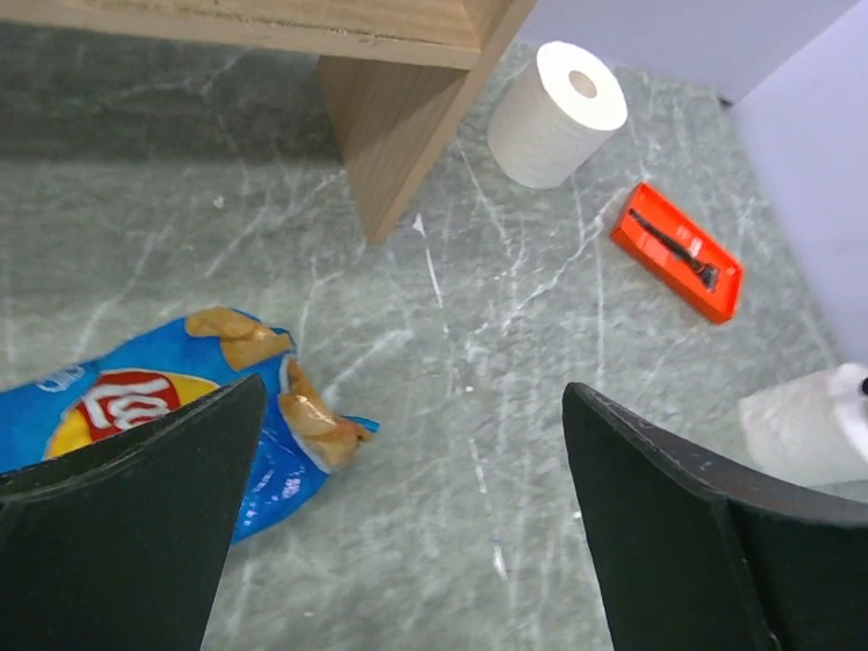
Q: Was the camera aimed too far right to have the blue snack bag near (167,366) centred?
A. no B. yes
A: B. yes
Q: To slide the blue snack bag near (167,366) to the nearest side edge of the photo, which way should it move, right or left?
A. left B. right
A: A. left
